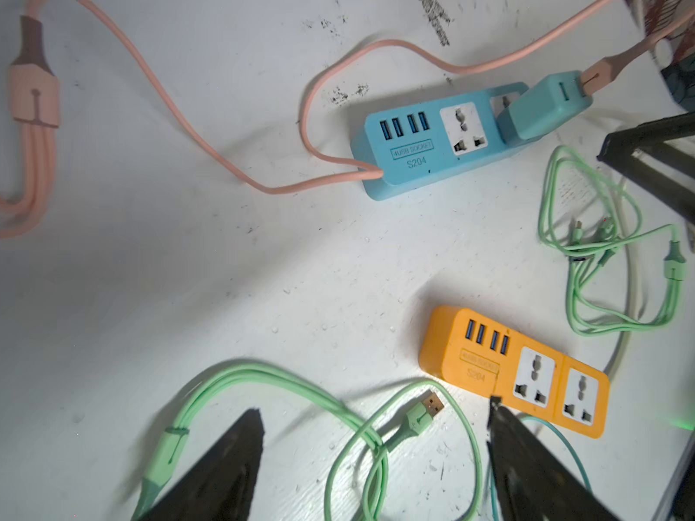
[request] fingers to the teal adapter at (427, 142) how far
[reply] 17 centimeters.
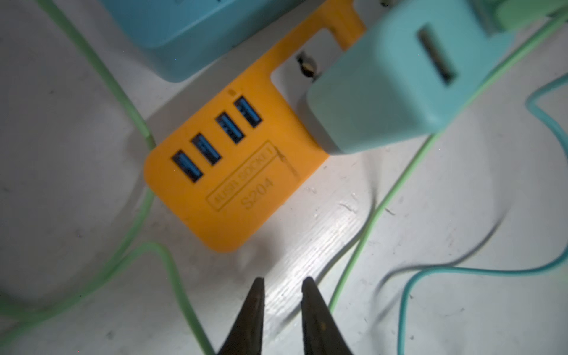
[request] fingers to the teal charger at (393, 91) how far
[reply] 9 centimeters.
